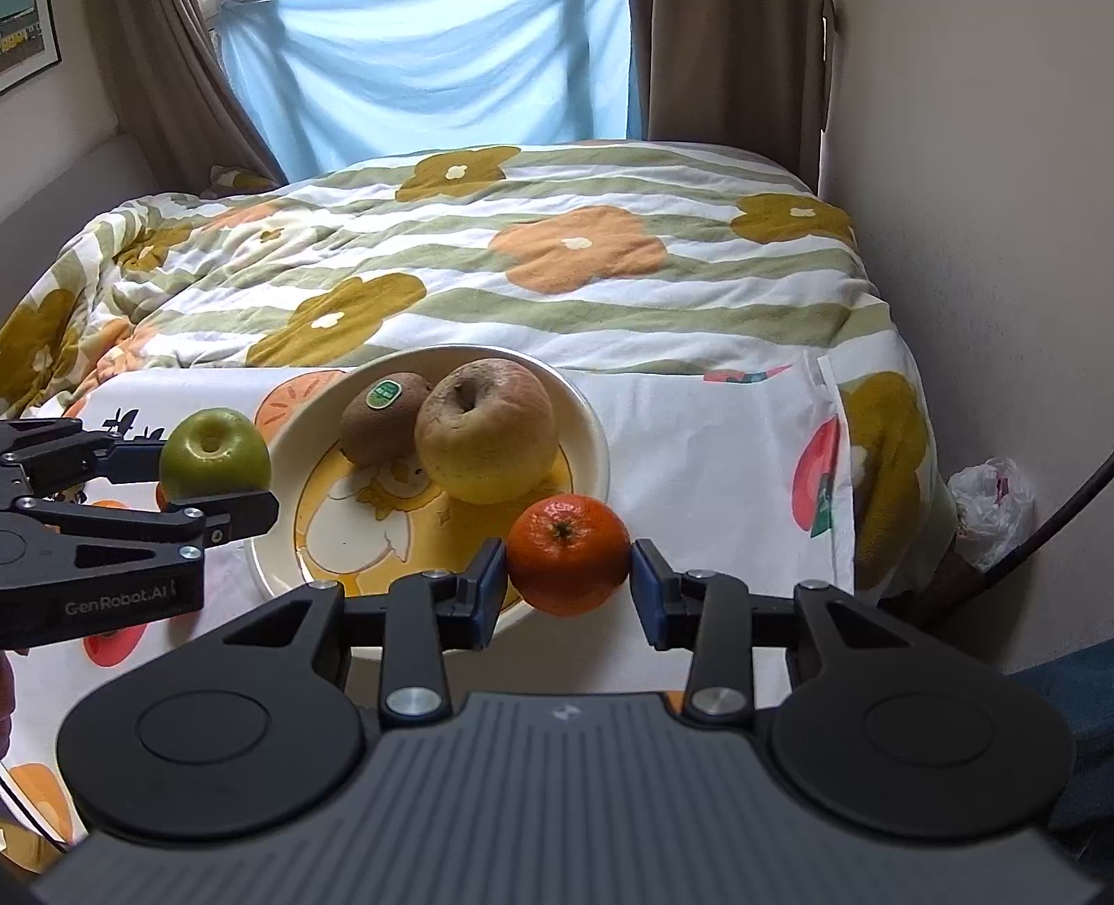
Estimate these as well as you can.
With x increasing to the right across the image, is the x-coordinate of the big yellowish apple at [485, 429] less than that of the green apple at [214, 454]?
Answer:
no
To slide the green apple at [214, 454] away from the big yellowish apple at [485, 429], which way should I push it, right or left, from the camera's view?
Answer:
left
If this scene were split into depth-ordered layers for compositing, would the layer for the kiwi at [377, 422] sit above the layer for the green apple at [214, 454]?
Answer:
no
